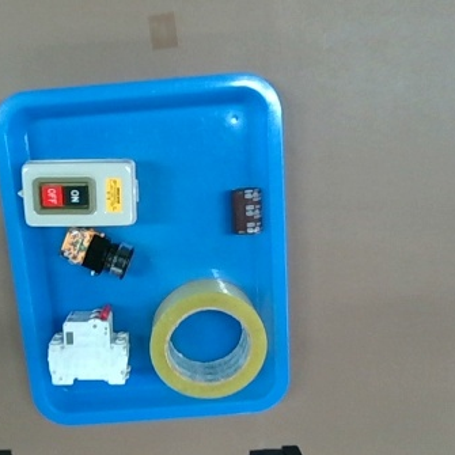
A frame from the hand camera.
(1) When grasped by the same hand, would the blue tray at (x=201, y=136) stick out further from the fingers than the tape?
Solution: yes
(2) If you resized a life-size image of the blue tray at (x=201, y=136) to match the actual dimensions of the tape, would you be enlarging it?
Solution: no
